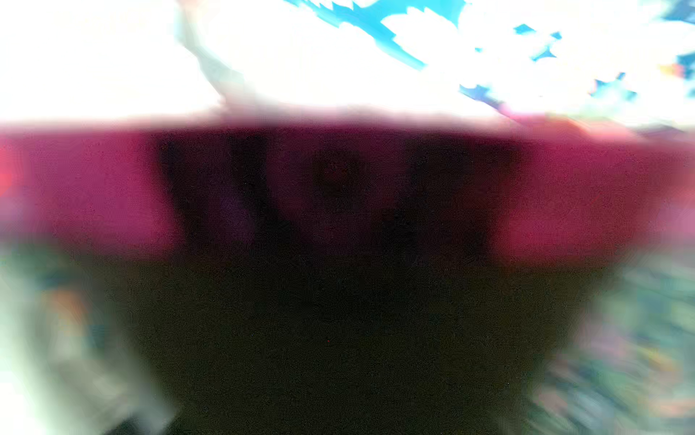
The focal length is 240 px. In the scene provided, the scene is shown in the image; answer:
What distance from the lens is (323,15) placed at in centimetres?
29.4

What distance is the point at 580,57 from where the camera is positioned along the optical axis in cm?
28.6

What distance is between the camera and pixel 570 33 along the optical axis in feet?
0.884

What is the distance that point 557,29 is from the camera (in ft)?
0.882

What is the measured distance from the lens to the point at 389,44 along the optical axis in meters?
0.312

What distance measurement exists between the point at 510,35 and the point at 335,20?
20.7 cm

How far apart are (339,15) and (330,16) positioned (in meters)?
0.011

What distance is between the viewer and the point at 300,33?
0.275m

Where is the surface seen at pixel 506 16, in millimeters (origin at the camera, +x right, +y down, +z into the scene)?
(188, -209, 267)

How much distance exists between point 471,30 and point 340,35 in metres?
0.154

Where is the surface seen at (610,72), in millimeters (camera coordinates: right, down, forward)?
(329, -164, 290)

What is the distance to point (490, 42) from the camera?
29.0 centimetres

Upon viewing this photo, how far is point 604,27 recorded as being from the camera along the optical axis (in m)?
0.258

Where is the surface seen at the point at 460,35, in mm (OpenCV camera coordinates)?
(149, -205, 290)

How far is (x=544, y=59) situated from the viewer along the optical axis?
295 millimetres
